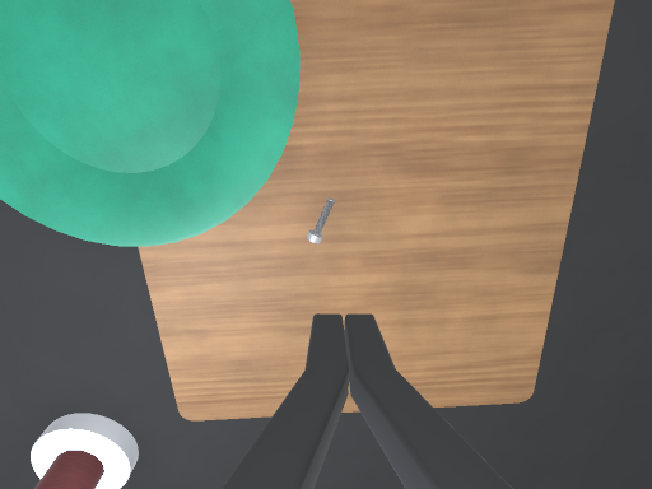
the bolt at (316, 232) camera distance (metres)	0.283
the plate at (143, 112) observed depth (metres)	0.252
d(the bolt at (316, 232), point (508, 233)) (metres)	0.153
